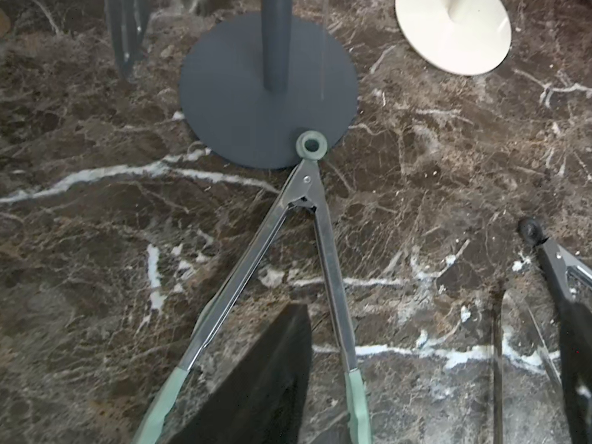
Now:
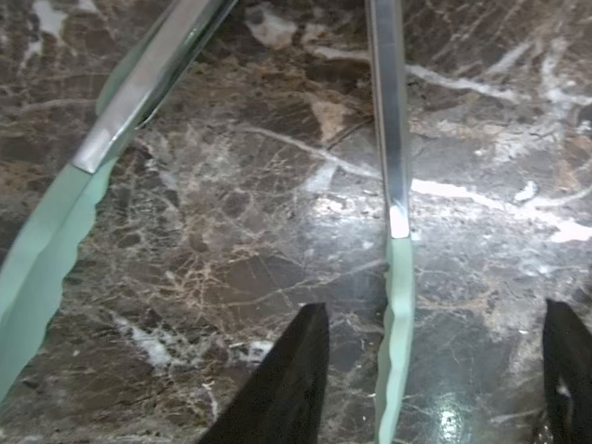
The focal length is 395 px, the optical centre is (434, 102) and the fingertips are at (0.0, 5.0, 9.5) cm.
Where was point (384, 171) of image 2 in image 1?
[339, 346]
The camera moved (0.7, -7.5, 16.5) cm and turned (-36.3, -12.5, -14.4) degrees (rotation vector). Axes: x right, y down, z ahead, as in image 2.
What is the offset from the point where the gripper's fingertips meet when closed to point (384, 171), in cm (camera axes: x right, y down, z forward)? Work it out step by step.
Match in image 1: (339, 346)
Lens distortion: small, but non-square pixels can throw off triangulation
Depth by eye ≈ 13.6 cm
Right of the camera ≈ -1.7 cm
Down from the camera ≈ 2.2 cm
From the fingertips = (right, down, depth) - fingertips = (-1.7, 2.2, 13.6) - (0.0, 5.0, 9.5) = (-1.7, -2.8, 4.1) cm
Is that point where the fingertips would close? no
